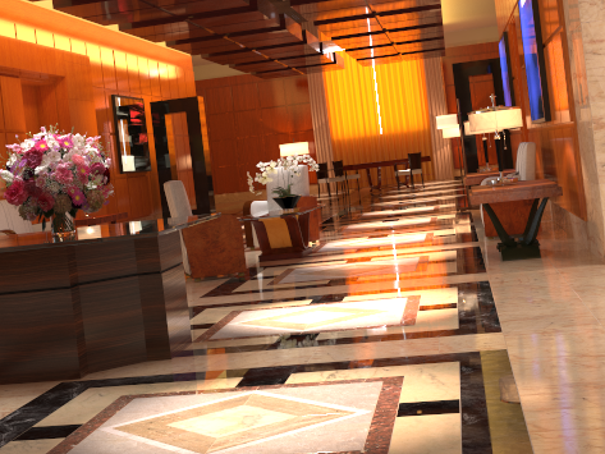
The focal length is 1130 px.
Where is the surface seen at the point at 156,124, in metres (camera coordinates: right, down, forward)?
(-2.89, -2.03, 22.27)

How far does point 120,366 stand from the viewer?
6.26m

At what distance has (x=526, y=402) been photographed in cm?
451

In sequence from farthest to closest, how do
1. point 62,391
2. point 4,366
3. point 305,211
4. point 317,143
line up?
point 317,143 → point 305,211 → point 4,366 → point 62,391

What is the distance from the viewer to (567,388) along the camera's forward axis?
468cm

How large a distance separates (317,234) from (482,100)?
20.0 metres

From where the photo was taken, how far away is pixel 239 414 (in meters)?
4.77

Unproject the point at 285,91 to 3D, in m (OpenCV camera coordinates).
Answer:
(-0.50, -4.02, 33.54)

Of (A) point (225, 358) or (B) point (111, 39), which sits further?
(B) point (111, 39)

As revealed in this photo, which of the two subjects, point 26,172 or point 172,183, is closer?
point 26,172

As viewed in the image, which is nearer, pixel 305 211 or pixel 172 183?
pixel 172 183

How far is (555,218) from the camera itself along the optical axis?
42.1 feet

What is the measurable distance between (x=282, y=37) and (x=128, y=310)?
1490 cm

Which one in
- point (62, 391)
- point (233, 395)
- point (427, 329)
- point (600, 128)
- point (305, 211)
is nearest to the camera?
point (233, 395)

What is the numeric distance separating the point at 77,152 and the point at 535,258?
14.6 feet

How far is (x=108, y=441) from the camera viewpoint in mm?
4507

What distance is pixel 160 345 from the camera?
6.34 m

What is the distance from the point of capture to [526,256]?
31.4 feet

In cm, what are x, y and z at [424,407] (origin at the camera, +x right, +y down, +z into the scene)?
(48, 71, 459)

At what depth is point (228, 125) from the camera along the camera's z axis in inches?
1332

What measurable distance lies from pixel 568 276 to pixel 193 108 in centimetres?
1479

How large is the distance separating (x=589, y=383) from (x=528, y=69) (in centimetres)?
855

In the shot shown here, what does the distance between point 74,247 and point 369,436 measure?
2.48m
